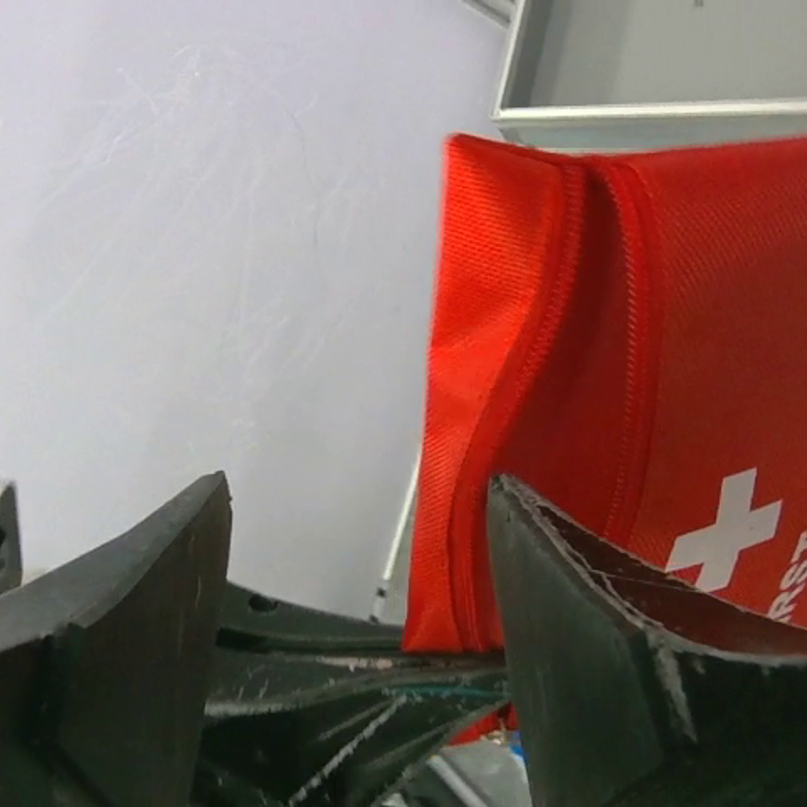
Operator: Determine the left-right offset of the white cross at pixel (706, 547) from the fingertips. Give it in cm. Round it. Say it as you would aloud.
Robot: right: nine centimetres
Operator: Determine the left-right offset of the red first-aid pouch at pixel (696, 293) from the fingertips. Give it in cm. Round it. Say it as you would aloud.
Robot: right: seven centimetres
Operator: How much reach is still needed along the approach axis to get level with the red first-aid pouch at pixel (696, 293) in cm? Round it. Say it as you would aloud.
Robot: three centimetres
